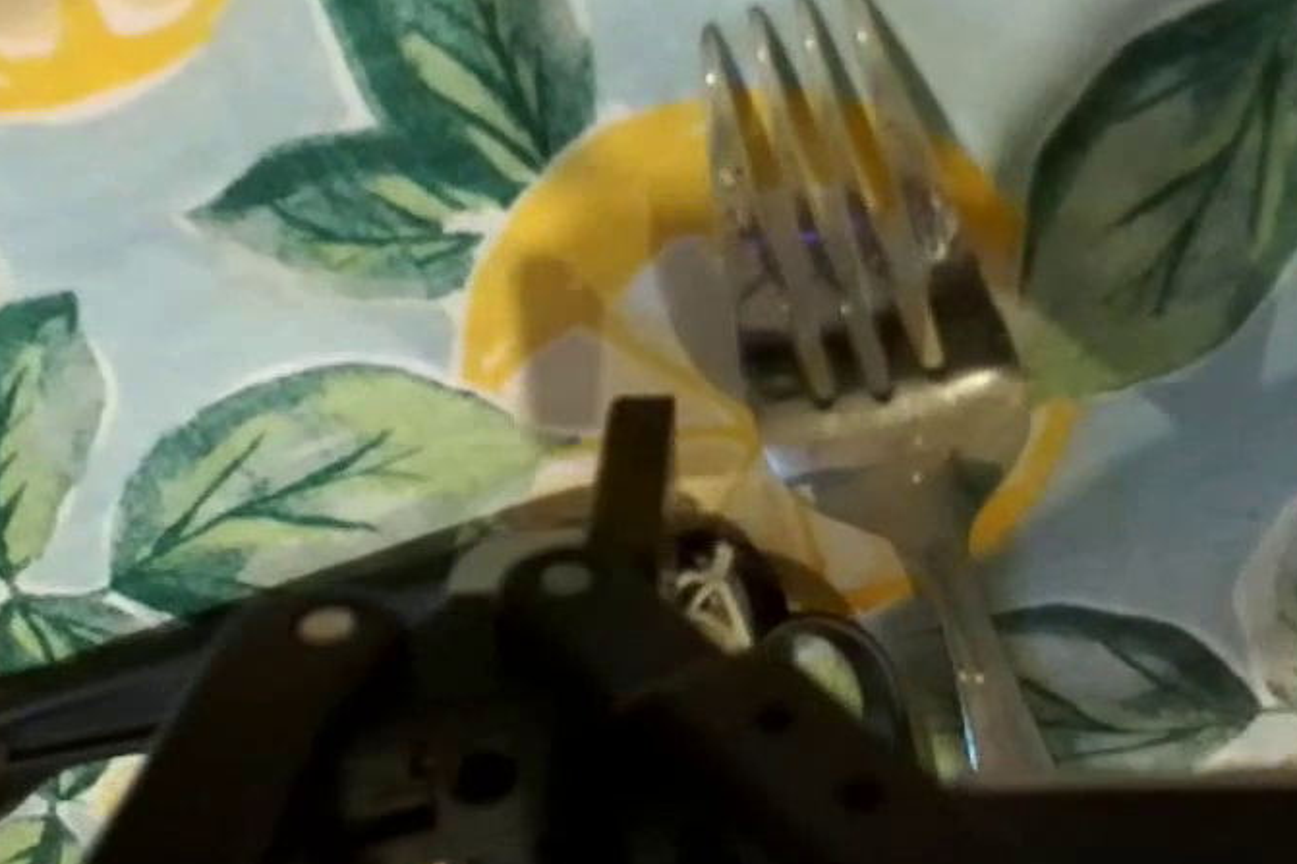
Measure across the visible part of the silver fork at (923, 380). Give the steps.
Real span ≈ 3.0 cm
Edge pixels: (761, 437), (1013, 350)
Span in pixels = sqrt((1013 - 761)^2 + (437 - 350)^2) = 267 px
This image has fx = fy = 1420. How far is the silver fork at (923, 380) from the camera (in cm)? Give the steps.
Depth = focal length * real span / span in pixels = 1420 * 3.0 / 267 = 16.0 cm
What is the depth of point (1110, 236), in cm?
16.6
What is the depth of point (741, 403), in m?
0.17
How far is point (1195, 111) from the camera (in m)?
0.16
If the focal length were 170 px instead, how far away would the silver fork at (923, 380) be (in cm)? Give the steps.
Depth = focal length * real span / span in pixels = 170 * 3.0 / 267 = 1.9 cm
